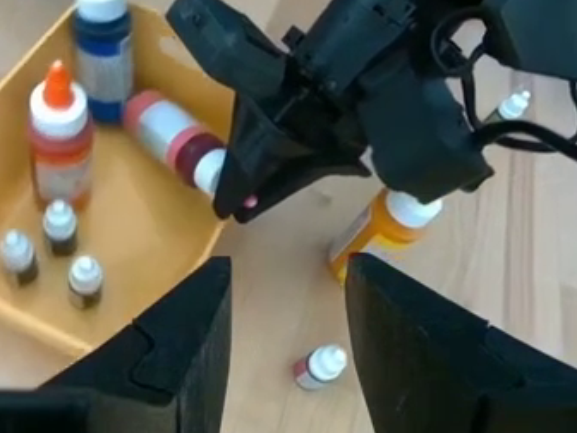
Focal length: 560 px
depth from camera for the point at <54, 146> ~27.4 cm
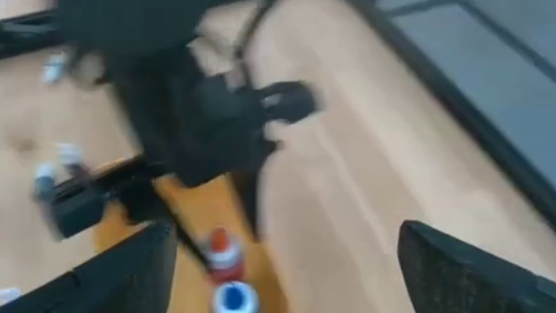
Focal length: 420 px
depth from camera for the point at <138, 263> ~7.7 cm
